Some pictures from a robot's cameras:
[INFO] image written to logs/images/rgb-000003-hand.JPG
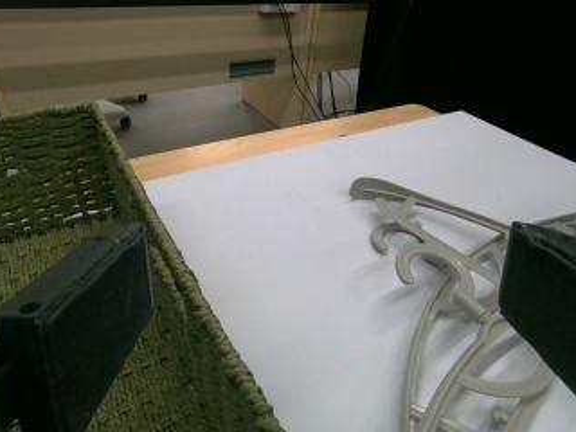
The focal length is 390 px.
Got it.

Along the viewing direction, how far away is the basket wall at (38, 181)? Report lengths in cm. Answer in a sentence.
The distance from the camera to the basket wall at (38, 181) is 34 cm.
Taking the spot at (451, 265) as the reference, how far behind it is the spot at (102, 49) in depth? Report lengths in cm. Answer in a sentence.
The spot at (102, 49) is farther from the camera than the spot at (451, 265) by 91 cm.
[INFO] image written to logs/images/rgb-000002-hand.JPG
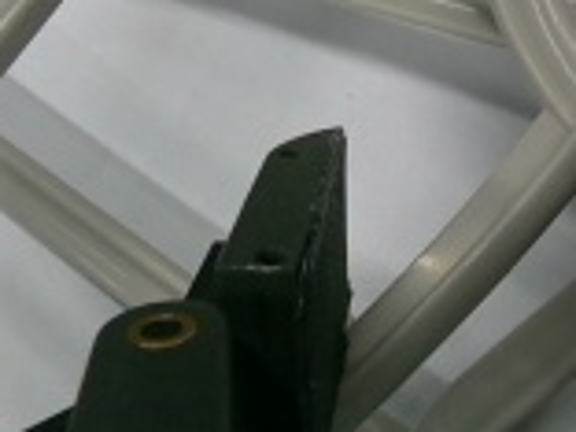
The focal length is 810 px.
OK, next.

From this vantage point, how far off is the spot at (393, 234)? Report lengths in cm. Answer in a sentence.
The camera is separated from the spot at (393, 234) by 14 cm.
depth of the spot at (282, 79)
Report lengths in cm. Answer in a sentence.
The spot at (282, 79) appears at a camera distance of 16 cm.
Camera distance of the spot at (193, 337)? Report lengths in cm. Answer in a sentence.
The camera is separated from the spot at (193, 337) by 7 cm.
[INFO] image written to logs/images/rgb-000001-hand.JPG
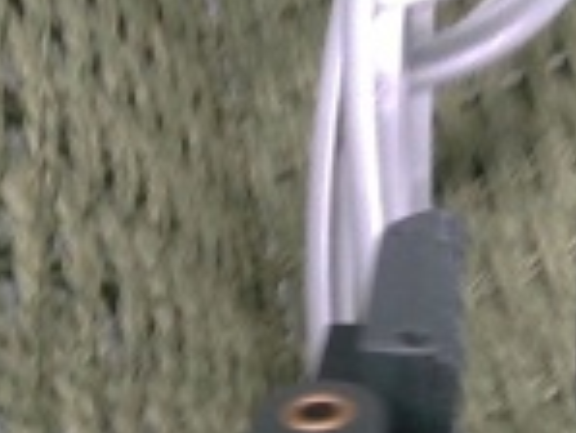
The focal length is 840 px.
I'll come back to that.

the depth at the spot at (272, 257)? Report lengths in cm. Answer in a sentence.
By my estimate, the spot at (272, 257) is 22 cm from the camera.
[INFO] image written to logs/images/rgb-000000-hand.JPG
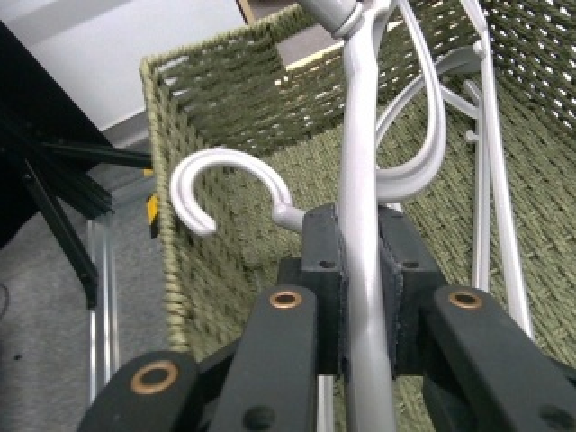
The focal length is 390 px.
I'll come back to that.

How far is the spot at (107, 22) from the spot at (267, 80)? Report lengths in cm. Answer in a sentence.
The 3D distance between the spot at (107, 22) and the spot at (267, 80) comes to 111 cm.
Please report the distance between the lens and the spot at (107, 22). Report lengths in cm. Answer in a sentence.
The estimated depth of the spot at (107, 22) from the camera is 117 cm.
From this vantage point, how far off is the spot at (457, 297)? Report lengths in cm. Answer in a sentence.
In camera coordinates, the spot at (457, 297) has a depth of 7 cm.
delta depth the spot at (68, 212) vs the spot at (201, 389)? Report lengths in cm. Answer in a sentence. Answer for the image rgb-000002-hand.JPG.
Compared with the spot at (201, 389), the spot at (68, 212) is farther from the lens by 10 cm.
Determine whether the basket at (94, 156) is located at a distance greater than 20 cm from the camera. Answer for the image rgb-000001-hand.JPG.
no
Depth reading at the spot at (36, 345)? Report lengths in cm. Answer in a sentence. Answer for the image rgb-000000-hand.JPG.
Measured from the camera, the spot at (36, 345) is 109 cm away.
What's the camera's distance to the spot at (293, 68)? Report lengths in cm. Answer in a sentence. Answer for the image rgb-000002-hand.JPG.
The camera sees the spot at (293, 68) at a depth of 16 cm.
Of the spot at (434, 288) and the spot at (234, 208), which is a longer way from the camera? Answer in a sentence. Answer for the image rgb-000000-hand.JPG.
Of the spot at (434, 288) and the spot at (234, 208), the one farther from the camera is the spot at (234, 208).
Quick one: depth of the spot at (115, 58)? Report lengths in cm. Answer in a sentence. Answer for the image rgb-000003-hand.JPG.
The spot at (115, 58) has a depth from the camera of 130 cm.
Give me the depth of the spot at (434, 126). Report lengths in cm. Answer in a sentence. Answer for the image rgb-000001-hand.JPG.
From where the picture was taken, the spot at (434, 126) is about 21 cm away.
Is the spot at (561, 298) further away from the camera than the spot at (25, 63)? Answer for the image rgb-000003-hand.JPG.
no
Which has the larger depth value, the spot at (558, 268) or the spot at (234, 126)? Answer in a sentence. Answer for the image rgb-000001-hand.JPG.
Ranking the spot at (558, 268) and the spot at (234, 126) by depth, the farther comes out as the spot at (234, 126).
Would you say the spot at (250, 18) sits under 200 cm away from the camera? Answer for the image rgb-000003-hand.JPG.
yes
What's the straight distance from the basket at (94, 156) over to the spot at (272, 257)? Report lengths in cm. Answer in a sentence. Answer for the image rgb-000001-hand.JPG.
The Euclidean distance from the basket at (94, 156) to the spot at (272, 257) measures 7 cm.
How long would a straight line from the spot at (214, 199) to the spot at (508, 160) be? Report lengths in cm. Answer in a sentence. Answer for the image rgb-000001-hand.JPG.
The real-world distance between the spot at (214, 199) and the spot at (508, 160) is approximately 7 cm.
